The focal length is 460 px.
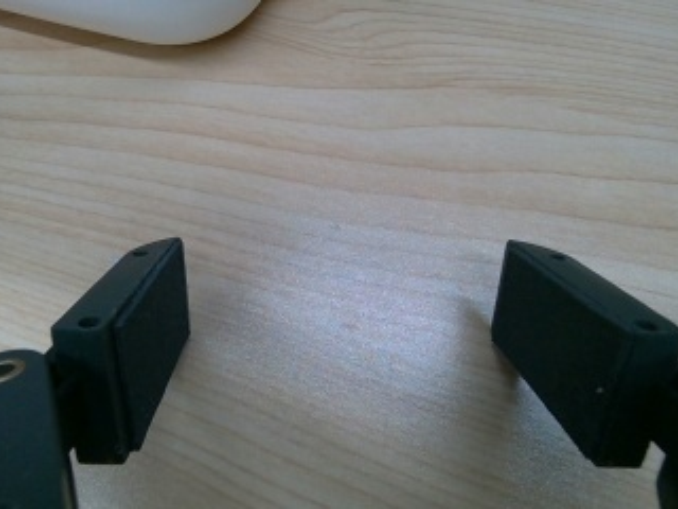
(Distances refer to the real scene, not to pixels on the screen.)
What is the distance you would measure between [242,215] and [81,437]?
6.7 cm

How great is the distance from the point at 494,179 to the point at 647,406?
0.073 m

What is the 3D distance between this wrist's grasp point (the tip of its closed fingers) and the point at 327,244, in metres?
0.009

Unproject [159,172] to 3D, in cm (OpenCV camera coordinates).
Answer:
(-4.8, -2.2, 12.1)

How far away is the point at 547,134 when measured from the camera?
0.449 feet

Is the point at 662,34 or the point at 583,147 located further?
the point at 662,34

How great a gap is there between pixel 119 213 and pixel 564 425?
107 mm

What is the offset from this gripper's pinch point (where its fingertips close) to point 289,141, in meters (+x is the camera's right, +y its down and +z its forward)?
(-0.014, -0.038, 0.016)

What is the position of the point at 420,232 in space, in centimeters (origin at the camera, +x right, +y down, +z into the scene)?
(2.0, -0.6, 11.7)

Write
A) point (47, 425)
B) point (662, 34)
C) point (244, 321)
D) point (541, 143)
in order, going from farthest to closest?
point (662, 34), point (541, 143), point (244, 321), point (47, 425)

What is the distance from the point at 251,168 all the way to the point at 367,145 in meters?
0.033

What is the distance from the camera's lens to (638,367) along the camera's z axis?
0.065m

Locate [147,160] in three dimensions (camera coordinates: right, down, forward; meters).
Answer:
(-0.053, -0.026, 0.123)

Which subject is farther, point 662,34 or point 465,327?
point 662,34

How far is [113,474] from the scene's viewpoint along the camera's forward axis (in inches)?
3.37

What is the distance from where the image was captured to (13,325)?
0.099m

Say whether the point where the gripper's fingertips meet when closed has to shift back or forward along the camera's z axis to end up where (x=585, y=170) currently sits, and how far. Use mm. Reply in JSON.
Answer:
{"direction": "forward", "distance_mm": 18}

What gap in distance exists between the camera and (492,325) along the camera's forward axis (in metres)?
0.104

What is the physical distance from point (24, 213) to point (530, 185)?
13.3cm

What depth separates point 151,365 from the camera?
7.1cm

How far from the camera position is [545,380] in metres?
0.079

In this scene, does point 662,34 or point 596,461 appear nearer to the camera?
point 596,461

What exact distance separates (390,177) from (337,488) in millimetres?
77

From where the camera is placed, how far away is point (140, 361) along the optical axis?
67 millimetres

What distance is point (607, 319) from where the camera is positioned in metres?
0.067

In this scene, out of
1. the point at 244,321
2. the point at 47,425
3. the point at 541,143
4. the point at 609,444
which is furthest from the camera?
the point at 541,143

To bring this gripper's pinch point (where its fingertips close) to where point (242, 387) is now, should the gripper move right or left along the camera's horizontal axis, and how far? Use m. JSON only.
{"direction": "left", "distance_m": 0.021}
